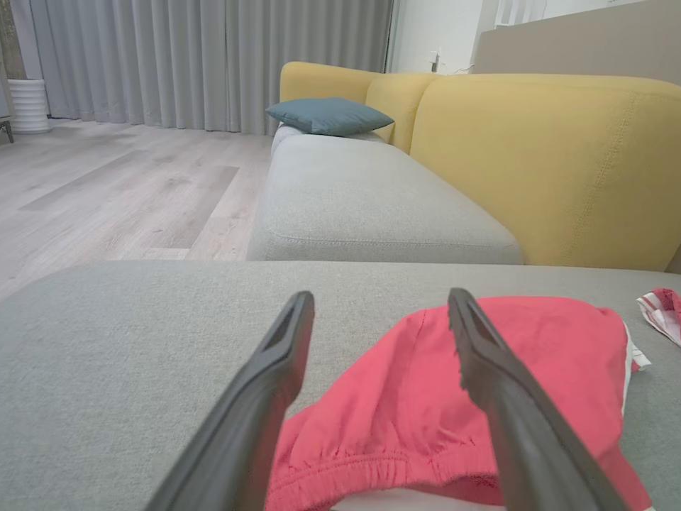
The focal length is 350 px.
The blue pillow @ 330,116 is further than point 278,234 by how much in cm? Answer: about 100 cm
Estimate depth: the red garment @ 408,397. Answer in cm. Answer: about 22 cm
What is the depth value of the yellow sofa backrest @ 563,163 in cm? Answer: about 65 cm
Can you tell how far point 68,56 is from the camera in cm? Answer: about 316 cm
